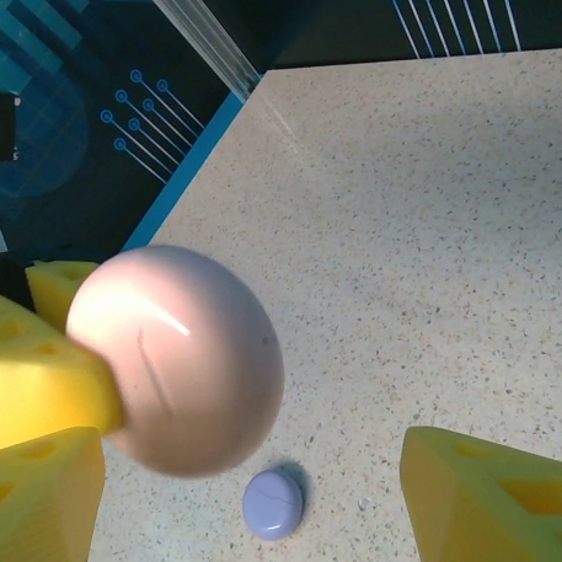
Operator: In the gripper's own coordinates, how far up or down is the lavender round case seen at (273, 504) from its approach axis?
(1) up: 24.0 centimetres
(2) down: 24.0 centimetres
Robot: (2)
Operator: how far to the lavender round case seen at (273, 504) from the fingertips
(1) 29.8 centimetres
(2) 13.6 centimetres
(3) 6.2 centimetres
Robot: (1)
